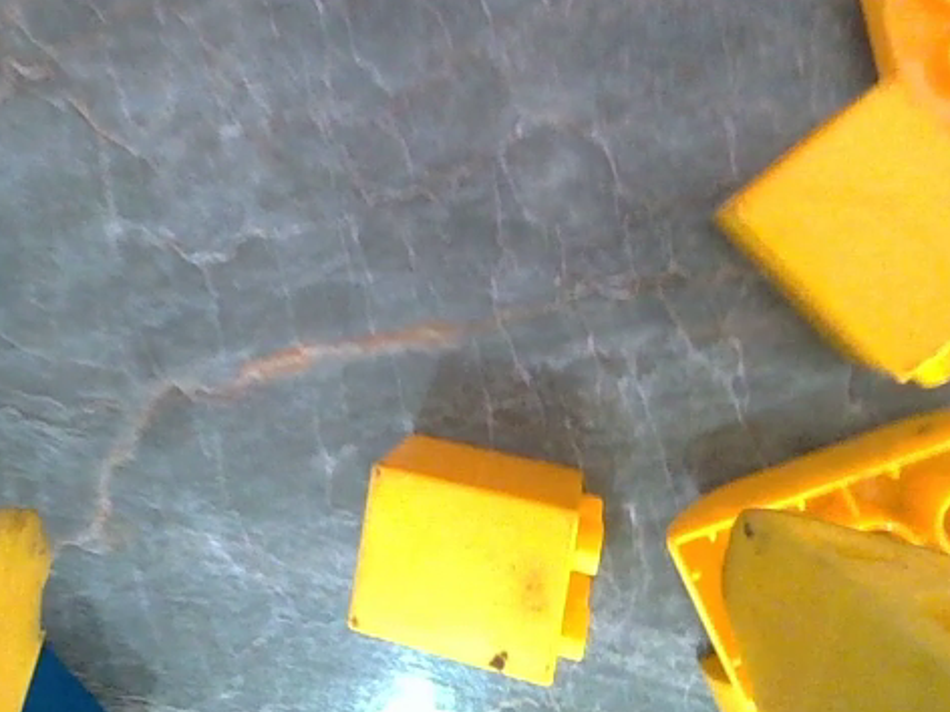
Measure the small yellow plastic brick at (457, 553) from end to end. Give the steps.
Real size: about 4.6 cm
Edges: (363, 532), (591, 584)
Apparent size = sqrt((591 - 363)^2 + (584 - 532)^2) = 234 px
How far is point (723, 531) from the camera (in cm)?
13.9
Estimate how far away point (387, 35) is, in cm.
18.1
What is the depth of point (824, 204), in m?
0.128
